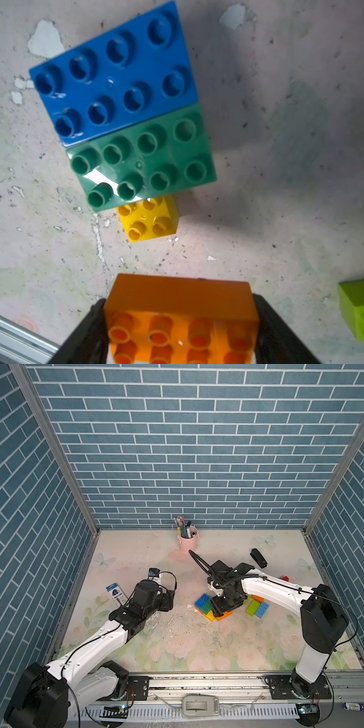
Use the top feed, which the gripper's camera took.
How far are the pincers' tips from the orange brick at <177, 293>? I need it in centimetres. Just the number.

1.2

